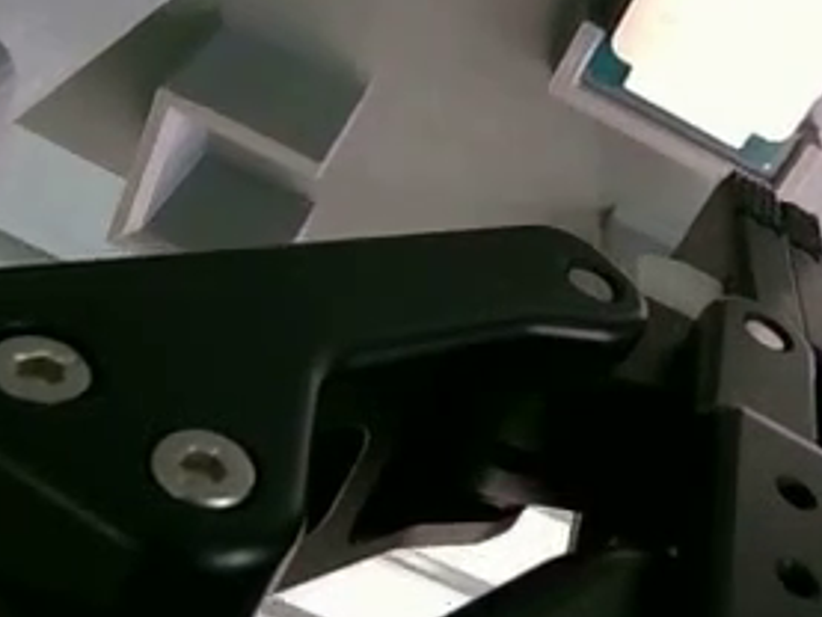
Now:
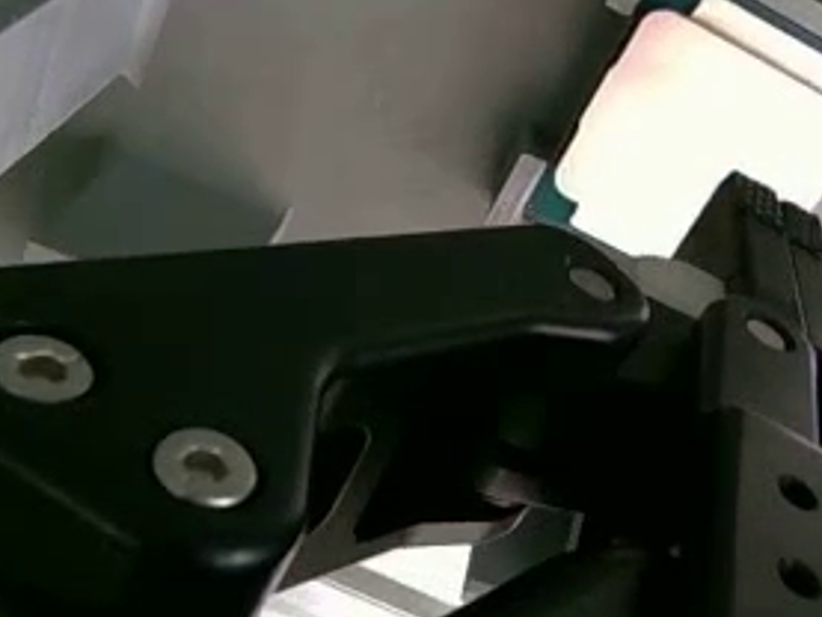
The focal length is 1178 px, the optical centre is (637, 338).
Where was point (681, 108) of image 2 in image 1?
out of view
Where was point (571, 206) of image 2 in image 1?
[625, 68]
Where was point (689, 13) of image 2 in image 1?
out of view
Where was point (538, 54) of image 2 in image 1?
out of view
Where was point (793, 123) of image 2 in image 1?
out of view
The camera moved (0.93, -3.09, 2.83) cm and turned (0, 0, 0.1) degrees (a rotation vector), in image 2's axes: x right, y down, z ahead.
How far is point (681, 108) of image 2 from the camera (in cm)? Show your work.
Match in image 1: out of view, so can't triangulate
Depth by eye: about 19.9 cm
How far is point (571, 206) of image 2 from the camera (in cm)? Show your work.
Match in image 1: (625, 68)
Lens distortion: small
Corrected for the turn = (625, 68) rotated by (0, 0, -0.1) degrees = (625, 68)
Parallax in y = 68 - 206 = -138 px
Pixels from centre = 68 - 338 = -270 px
Depth = (focal length * move down - pixels from centre * move ahead) / parallax = (1178 * (-3.09) - (-270) * 2.83) / (-138) = (-3640.02 - (-764.1)) / (-138) = -2875.92 / (-138) = 20.8 cm
